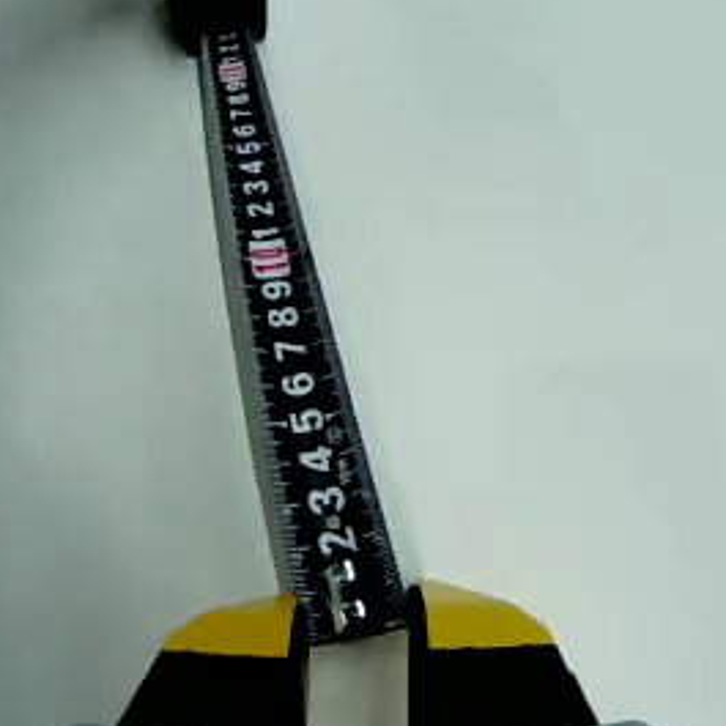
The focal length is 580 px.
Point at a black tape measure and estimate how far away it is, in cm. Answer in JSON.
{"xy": [313, 478], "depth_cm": 12.8}
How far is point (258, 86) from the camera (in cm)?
20.8
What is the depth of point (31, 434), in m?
0.150
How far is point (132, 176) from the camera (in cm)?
20.1
